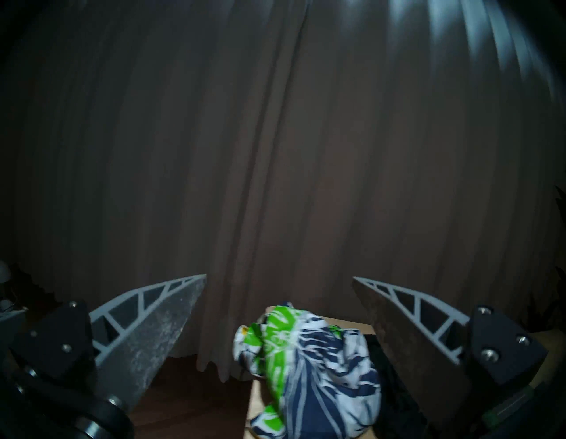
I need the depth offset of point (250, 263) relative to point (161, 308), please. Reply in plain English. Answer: The front-to-back separation from point (161, 308) back to point (250, 263) is 89.3 cm.
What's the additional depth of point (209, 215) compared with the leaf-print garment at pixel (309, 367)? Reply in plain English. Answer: The front-to-back separation from the leaf-print garment at pixel (309, 367) back to point (209, 215) is 77.0 cm.
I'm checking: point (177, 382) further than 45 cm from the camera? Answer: yes
